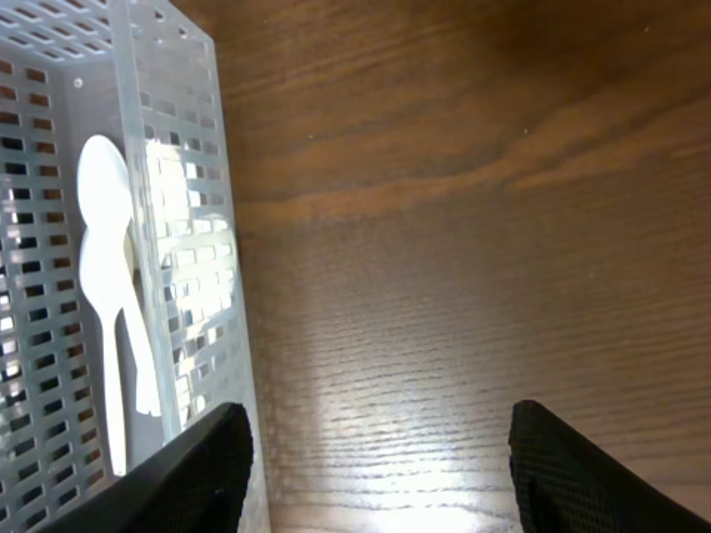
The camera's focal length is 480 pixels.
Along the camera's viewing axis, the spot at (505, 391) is 26 cm out.
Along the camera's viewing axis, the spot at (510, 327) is 25 cm out.
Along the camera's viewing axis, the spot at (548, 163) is 24 cm out.
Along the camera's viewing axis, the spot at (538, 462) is 8 cm out.
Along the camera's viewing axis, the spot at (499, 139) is 24 cm out.
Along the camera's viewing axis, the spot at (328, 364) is 28 cm out.
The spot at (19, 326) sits 28 cm from the camera.
